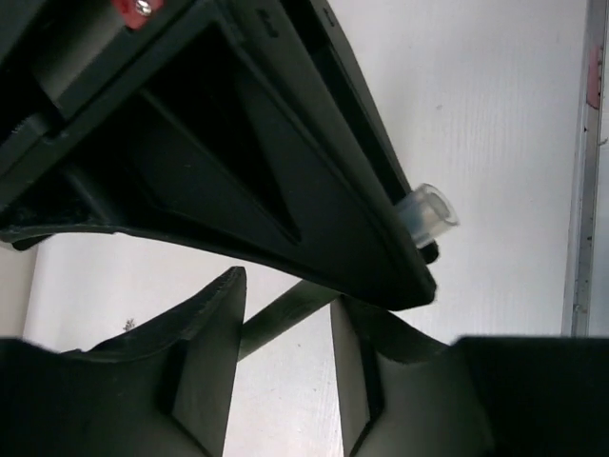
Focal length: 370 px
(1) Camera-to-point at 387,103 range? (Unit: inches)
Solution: 12.5 inches
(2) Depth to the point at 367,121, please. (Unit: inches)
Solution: 3.6 inches
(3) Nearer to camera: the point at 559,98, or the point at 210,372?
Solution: The point at 210,372
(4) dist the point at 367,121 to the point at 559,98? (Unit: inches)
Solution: 9.4 inches
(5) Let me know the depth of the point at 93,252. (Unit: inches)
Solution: 20.2 inches
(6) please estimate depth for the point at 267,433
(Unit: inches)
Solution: 13.3 inches
